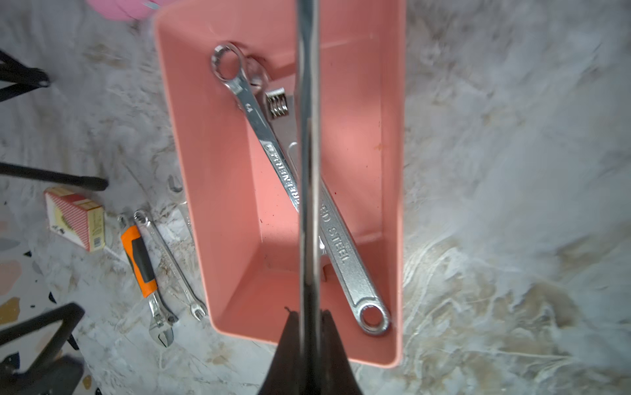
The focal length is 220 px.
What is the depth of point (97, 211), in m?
0.326
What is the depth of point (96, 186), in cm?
30.6
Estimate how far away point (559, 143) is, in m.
0.165
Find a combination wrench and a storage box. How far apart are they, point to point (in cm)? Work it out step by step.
Combination wrench: at (143, 220), depth: about 30.8 cm
Storage box: at (75, 216), depth: about 32.4 cm
Offset in the image plane: about 11.2 cm
Depth offset = 32.4 - 30.8 = 1.6 cm
Total distance = sqrt(offset in the image plane^2 + depth offset^2) = sqrt(11.2^2 + 1.6^2) = 11.3 cm
